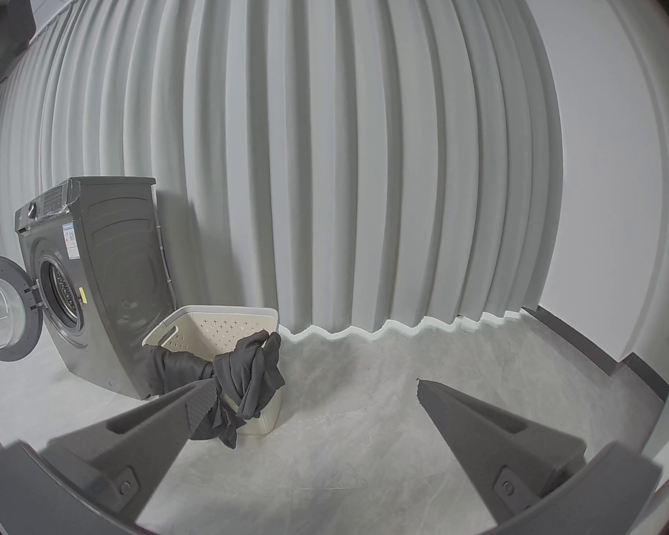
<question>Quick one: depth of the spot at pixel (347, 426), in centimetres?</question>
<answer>60.9 centimetres</answer>
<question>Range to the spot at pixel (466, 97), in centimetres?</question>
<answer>79.4 centimetres</answer>
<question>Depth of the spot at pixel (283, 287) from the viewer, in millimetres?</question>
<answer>1028 millimetres</answer>
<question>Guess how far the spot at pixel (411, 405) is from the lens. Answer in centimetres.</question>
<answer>68.5 centimetres</answer>
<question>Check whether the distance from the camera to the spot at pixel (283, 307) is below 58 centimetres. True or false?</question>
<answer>false</answer>
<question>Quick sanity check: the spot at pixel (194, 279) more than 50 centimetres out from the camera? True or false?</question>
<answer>true</answer>
